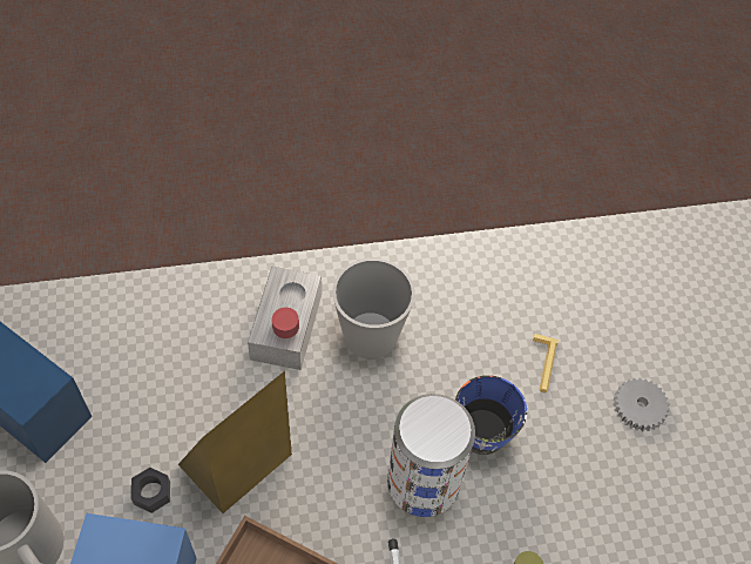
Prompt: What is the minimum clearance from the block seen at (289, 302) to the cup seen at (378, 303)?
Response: 2.7 cm

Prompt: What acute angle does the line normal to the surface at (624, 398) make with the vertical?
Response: 1°

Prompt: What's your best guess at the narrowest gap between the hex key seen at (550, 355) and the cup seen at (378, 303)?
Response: 13.4 cm

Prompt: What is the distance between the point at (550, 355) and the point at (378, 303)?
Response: 17.8 cm

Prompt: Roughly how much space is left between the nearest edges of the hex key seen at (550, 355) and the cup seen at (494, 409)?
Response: 5.0 cm

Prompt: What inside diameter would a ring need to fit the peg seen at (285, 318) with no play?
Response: 2.6 cm

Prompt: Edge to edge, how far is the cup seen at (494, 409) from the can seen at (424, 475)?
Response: 1.0 cm

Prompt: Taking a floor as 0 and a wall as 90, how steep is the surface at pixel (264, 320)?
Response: 0°

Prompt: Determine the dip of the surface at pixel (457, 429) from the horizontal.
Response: 0°

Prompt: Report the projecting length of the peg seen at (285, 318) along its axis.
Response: 1.5 cm

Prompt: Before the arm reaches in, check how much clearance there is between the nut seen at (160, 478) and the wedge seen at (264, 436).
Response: 1.5 cm

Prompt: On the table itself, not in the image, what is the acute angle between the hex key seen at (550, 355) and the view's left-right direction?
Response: 75°

